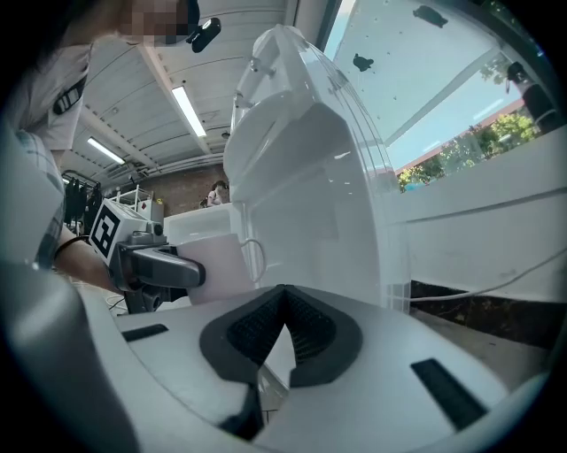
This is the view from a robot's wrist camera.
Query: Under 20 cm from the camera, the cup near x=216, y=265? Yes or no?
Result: yes
